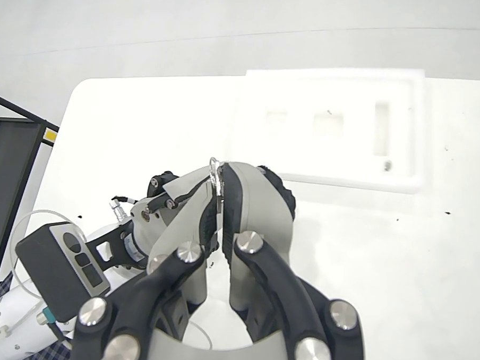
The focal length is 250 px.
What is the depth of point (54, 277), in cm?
18.1
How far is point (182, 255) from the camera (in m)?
0.084
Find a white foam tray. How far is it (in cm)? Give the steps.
Position in the image: (413, 134)
Opposite edges: (234, 125), (422, 131)
Apparent size = √((422 - 234)² + (131 - 125)²) = 188 px
Physical size ≈ 31.7 cm
Depth = focal length × physical size / apparent size = 250 × 31.7 / 188 = 42.2 cm
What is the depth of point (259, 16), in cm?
136.4
